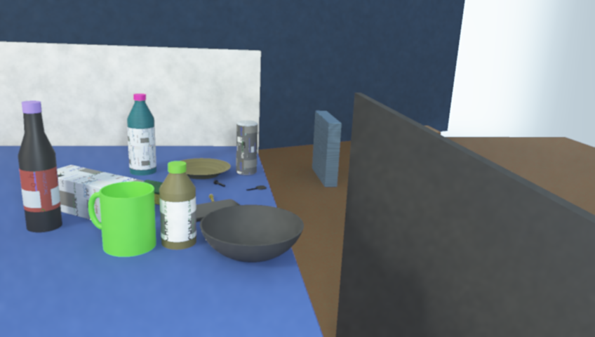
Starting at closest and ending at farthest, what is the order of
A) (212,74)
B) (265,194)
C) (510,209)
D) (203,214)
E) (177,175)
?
(510,209), (177,175), (203,214), (265,194), (212,74)

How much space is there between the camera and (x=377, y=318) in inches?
54.38

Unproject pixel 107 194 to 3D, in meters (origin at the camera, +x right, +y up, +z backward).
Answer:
(-0.325, -0.045, -0.857)

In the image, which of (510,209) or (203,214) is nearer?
(510,209)

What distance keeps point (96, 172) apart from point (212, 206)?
0.243 m

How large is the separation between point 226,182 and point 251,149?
10.5 centimetres

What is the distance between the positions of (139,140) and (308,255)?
5.925ft

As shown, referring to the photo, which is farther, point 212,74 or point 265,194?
point 212,74

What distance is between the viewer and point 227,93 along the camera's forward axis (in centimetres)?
151.3

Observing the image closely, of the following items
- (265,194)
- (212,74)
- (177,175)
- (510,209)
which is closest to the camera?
(510,209)

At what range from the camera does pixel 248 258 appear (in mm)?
792

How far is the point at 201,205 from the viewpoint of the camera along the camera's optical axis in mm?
1043

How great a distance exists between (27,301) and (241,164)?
646 mm

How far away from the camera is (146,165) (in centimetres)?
123.5

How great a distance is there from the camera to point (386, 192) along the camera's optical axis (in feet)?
4.280

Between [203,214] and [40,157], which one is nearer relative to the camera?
[40,157]

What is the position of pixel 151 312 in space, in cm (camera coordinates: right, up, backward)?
(-19.7, -19.5, -67.9)

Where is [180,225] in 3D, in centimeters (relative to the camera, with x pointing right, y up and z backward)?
(-19.8, -9.6, -85.0)

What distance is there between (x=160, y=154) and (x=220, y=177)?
272 mm

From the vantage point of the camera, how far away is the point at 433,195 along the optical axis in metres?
1.032

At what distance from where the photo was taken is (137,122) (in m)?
1.199

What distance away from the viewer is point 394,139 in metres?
1.248

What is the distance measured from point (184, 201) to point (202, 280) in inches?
5.70
